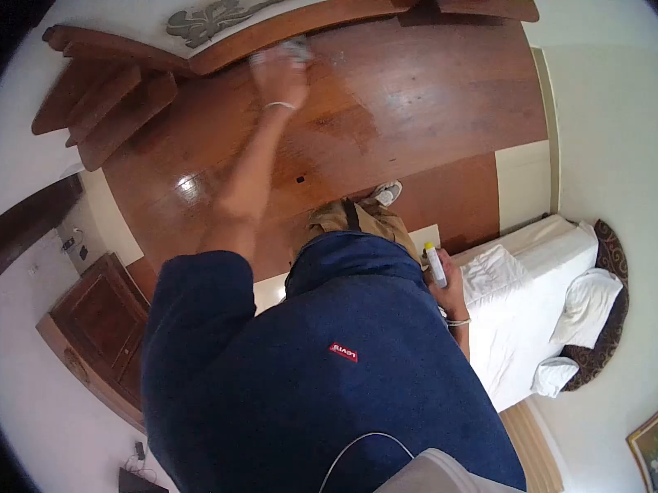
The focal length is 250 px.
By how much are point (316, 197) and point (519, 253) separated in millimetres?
1137

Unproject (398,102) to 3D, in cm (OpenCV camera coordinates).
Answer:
(14.8, -32.5, 48.5)

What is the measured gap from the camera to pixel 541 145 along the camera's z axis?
115.6 cm

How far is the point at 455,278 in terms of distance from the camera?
1.474 feet

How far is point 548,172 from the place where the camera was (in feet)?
4.06

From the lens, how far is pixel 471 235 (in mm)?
1401

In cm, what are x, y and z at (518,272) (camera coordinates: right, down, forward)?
(93.0, 12.1, 99.6)

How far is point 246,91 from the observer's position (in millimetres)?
456

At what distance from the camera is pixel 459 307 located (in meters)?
0.43

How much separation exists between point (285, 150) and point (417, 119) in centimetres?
30.6

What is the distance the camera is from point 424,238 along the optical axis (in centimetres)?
149.6

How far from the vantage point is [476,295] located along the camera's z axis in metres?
0.99

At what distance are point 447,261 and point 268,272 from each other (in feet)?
3.00

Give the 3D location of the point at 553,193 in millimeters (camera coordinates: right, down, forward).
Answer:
(1638, -415, 1290)

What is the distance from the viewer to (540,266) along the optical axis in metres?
0.95

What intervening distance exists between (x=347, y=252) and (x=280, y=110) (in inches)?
11.45
